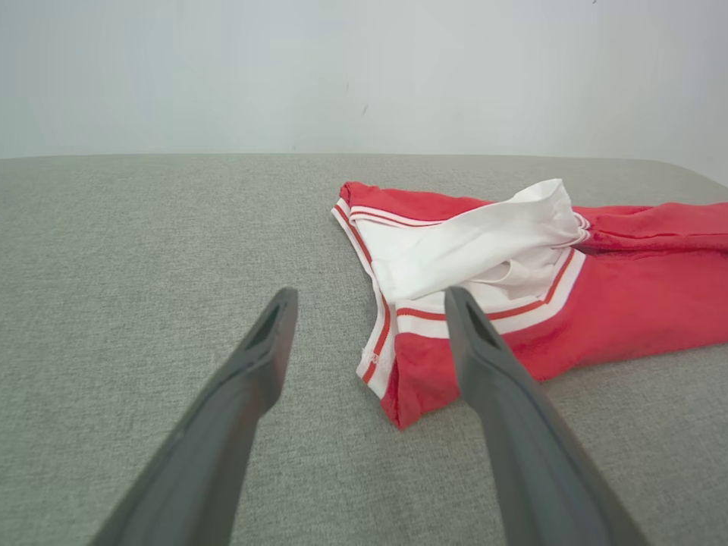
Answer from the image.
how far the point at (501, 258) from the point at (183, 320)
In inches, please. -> 6.8
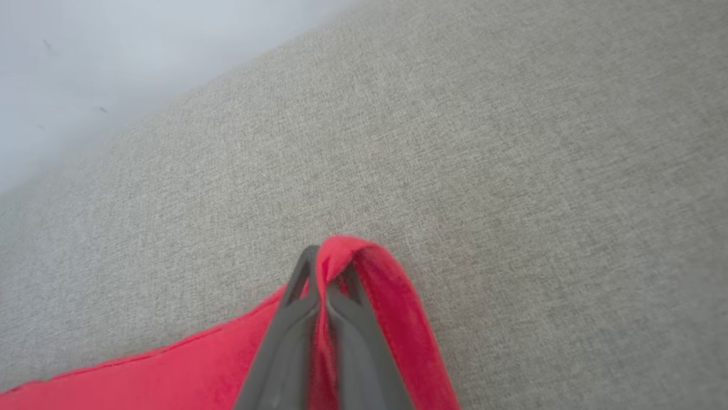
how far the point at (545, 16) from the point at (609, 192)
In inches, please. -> 3.6
